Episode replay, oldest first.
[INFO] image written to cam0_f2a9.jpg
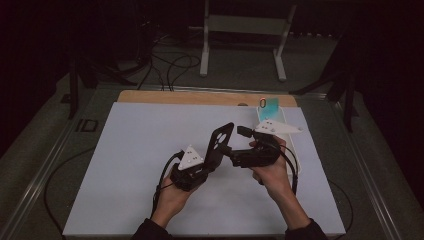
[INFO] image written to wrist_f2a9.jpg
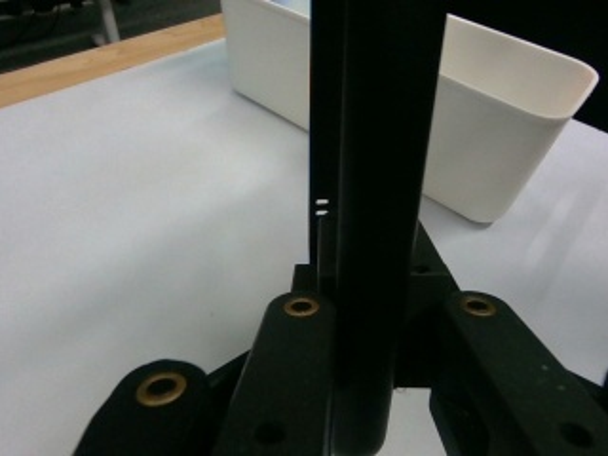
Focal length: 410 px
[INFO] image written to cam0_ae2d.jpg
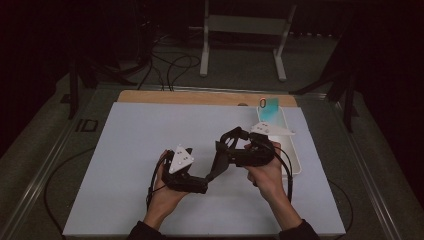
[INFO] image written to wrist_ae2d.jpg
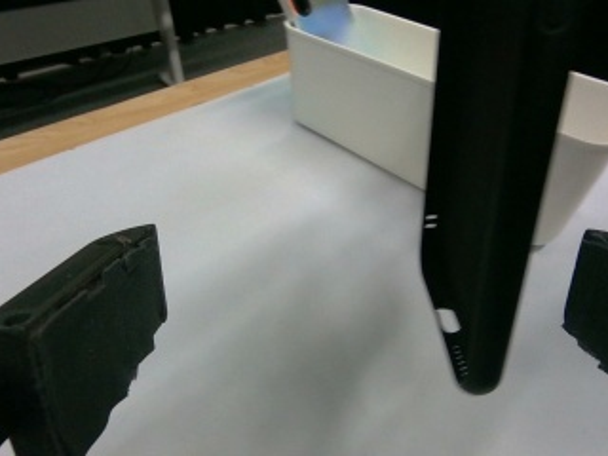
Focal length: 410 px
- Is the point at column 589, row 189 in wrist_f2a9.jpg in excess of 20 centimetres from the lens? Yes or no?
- Yes
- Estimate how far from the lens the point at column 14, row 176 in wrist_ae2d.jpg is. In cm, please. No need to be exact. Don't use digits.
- Thirty-five centimetres
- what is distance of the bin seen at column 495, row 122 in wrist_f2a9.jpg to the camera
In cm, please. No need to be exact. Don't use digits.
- Twenty-three centimetres
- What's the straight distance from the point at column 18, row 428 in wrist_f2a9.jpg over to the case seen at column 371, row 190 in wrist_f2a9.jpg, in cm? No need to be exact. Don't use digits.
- Twenty centimetres
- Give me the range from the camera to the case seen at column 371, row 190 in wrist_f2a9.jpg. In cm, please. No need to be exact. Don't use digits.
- Six centimetres
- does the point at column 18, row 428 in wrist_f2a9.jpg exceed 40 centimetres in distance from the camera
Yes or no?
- No
